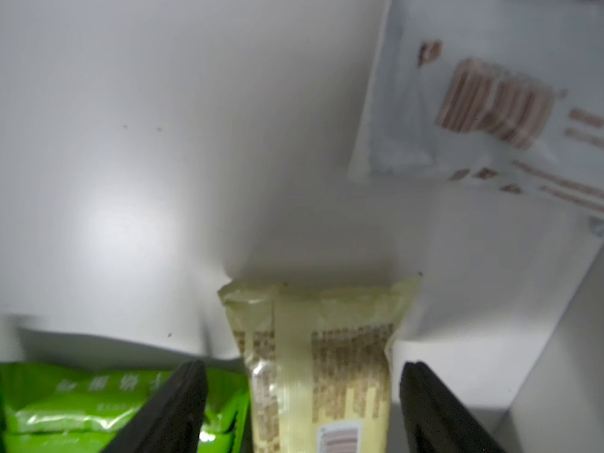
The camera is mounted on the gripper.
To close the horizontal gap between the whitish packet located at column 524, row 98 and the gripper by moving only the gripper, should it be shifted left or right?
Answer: right
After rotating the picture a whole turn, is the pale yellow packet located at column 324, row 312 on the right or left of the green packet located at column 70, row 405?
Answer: right
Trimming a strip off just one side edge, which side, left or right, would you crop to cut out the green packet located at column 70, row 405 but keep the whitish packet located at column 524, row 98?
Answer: left
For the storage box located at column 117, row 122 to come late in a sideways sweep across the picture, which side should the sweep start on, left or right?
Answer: right
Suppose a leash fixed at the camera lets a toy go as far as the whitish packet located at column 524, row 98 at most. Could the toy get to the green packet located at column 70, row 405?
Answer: no
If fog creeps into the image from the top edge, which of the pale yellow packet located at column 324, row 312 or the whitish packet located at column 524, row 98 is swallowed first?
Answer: the whitish packet
